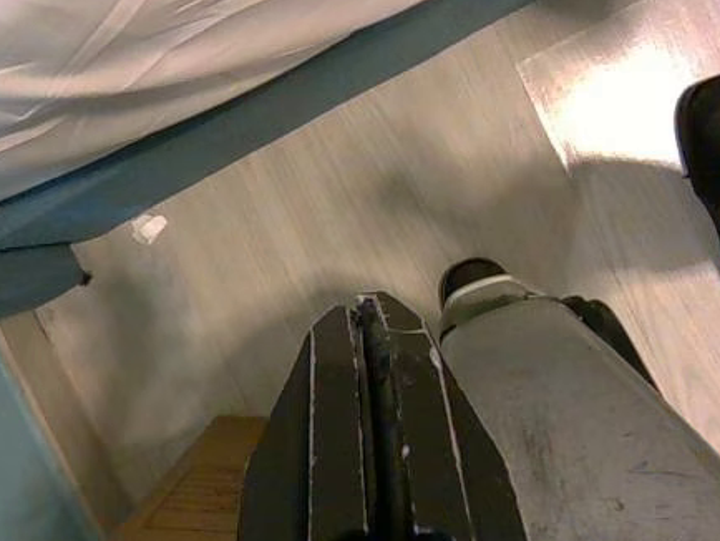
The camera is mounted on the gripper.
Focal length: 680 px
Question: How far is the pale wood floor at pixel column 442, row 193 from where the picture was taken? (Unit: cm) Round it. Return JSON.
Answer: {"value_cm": 65}

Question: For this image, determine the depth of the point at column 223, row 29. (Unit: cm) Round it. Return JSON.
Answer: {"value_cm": 34}

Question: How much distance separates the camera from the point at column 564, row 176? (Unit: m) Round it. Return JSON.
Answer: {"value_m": 0.63}

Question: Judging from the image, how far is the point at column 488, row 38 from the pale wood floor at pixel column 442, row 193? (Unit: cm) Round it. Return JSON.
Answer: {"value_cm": 15}

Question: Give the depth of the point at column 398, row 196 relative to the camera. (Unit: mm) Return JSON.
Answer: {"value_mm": 655}

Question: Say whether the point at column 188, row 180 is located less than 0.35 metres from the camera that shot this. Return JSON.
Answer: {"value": false}

